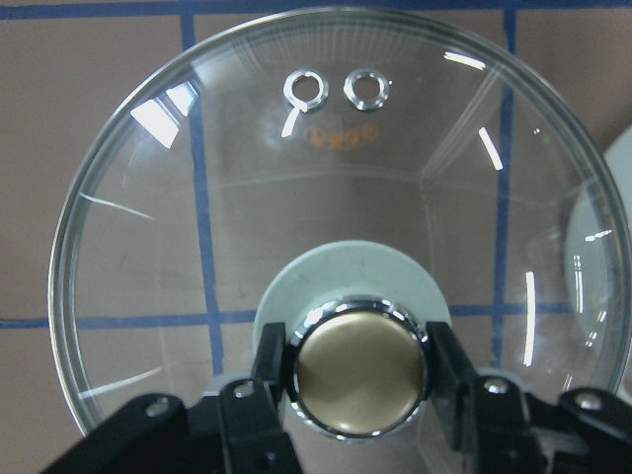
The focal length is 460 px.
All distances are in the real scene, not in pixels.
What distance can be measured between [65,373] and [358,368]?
0.130 m

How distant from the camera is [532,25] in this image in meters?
0.350

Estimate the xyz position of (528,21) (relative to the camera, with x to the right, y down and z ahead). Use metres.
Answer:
(0.155, -0.163, 0.349)

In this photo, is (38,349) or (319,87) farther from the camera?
(38,349)

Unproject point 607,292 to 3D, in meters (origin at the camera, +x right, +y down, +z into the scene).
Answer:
(0.122, 0.025, 0.197)

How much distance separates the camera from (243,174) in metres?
0.333

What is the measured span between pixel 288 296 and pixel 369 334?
0.032 m

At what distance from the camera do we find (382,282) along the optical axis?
15.0 centimetres

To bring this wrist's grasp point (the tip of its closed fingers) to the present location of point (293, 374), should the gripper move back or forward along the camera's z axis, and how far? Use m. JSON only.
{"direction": "back", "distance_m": 0.028}

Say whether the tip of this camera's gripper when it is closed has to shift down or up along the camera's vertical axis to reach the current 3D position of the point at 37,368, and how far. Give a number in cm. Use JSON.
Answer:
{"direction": "down", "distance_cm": 7.9}

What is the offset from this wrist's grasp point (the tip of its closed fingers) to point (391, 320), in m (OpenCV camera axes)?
(0.008, -0.015, -0.029)

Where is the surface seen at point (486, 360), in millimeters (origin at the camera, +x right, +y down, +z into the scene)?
(130, 101, 370)

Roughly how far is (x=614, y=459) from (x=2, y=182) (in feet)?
1.399

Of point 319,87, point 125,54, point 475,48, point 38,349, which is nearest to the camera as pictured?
point 475,48

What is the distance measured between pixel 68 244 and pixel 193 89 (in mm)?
78

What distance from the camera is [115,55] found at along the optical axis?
1.142 ft

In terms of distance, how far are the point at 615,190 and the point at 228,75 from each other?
0.541ft

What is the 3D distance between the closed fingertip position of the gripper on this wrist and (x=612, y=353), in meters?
0.119

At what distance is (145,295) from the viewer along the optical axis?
0.357 m

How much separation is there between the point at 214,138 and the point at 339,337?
0.712ft

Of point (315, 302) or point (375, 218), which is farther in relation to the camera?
point (375, 218)

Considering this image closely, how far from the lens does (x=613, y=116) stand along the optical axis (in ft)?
1.202

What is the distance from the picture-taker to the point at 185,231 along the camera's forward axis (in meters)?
0.351

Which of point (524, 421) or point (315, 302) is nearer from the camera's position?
point (524, 421)

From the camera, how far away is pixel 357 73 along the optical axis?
242 millimetres

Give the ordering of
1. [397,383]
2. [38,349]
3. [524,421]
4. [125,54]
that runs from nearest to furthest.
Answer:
[524,421] → [397,383] → [125,54] → [38,349]

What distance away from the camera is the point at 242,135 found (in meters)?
0.304
